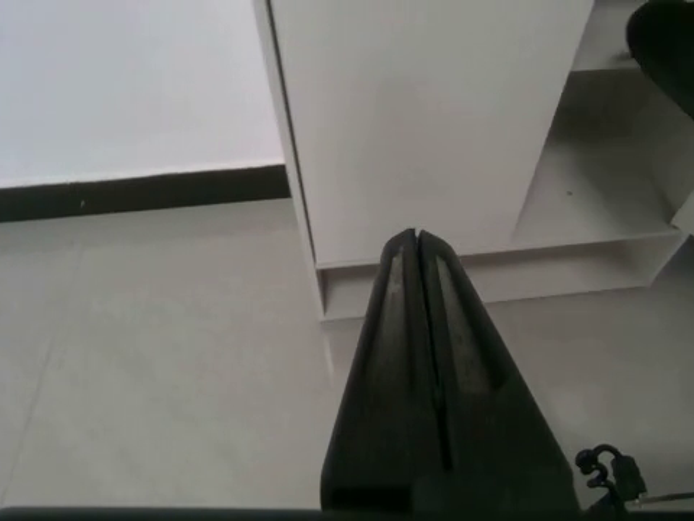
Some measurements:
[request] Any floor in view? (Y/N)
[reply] Y
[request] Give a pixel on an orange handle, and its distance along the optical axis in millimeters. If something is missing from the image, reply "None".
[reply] None
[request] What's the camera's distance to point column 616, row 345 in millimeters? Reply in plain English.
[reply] Roughly 529 mm.
